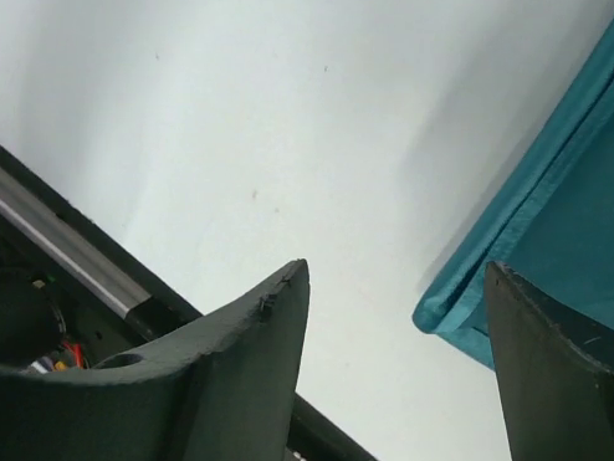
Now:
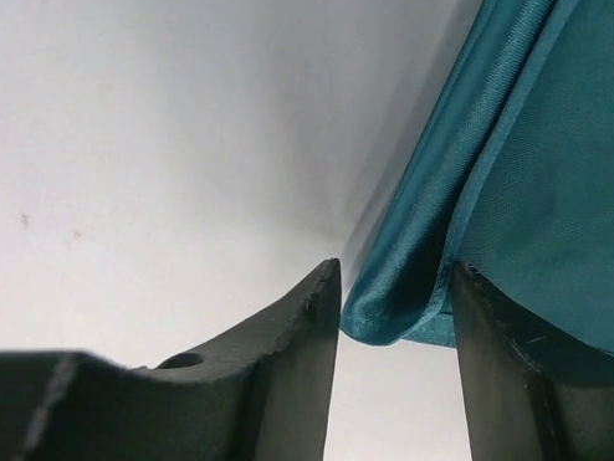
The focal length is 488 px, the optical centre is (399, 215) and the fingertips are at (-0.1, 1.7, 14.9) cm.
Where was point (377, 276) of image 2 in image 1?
[443, 286]
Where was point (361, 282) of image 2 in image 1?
[431, 288]
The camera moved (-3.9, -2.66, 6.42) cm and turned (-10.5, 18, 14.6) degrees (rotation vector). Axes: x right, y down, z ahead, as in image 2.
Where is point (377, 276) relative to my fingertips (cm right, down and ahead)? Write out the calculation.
Match in image 1: (443, 286)
Lens distortion: small
With the camera's turn undone = (443, 286) rotated by (10.5, -18, -14.6) degrees = (295, 203)
Disparity in x = 295 - 377 = -82 px
Pixels from centre = 295 - 399 = -104 px
Depth = (focal length * move right - pixels from centre * move ahead) / disparity = (488 * (-3.9) - (-104) * 6.42) / (-82) = (-1903.2 - (-667.68)) / (-82) = -1235.52 / (-82) = 15.1 cm
Right of the camera = (x - centre x) * depth / focal length = (377 - 399) * 15.1 / 488 = -0.7 cm
Down from the camera = (y - centre y) * depth / focal length = (276 - 215) * 15.1 / 488 = 1.9 cm
From the fingertips = (right, down, depth) - fingertips = (-0.7, 1.9, 15.1) - (-0.1, 1.7, 14.9) = (-0.6, 0.2, 0.2) cm
Is that point where the fingertips would close? yes
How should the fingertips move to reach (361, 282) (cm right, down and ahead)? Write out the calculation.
Match in image 1: (431, 288)
Lens distortion: small
With the camera's turn undone = (431, 288) rotated by (10.5, -18, -14.6) degrees = (283, 208)
Disparity in x = 283 - 361 = -78 px
Pixels from centre = 283 - 399 = -116 px
Depth = (focal length * move right - pixels from centre * move ahead) / disparity = (488 * (-3.9) - (-116) * 6.42) / (-78) = (-1903.2 - (-744.72)) / (-78) = -1158.48 / (-78) = 14.9 cm
Right of the camera = (x - centre x) * depth / focal length = (361 - 399) * 14.9 / 488 = -1.2 cm
Down from the camera = (y - centre y) * depth / focal length = (282 - 215) * 14.9 / 488 = 2.0 cm
From the fingertips = (right, down, depth) - fingertips = (-1.2, 2.0, 14.9) - (-0.1, 1.7, 14.9) = (-1.1, 0.3, 0.0) cm
Is that point where the fingertips would close? yes
